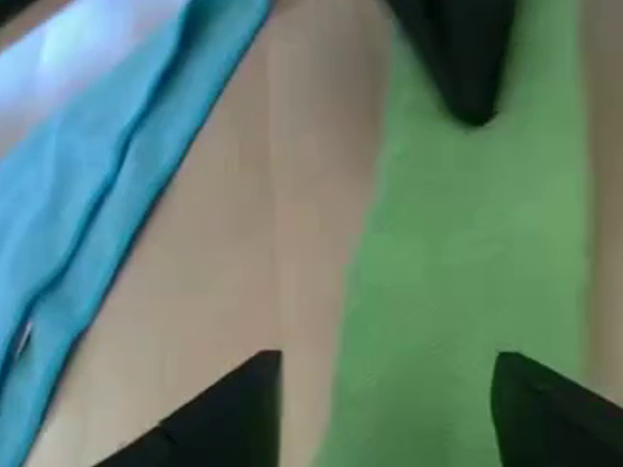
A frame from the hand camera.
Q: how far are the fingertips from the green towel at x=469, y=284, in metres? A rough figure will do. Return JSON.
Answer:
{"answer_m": 0.08}
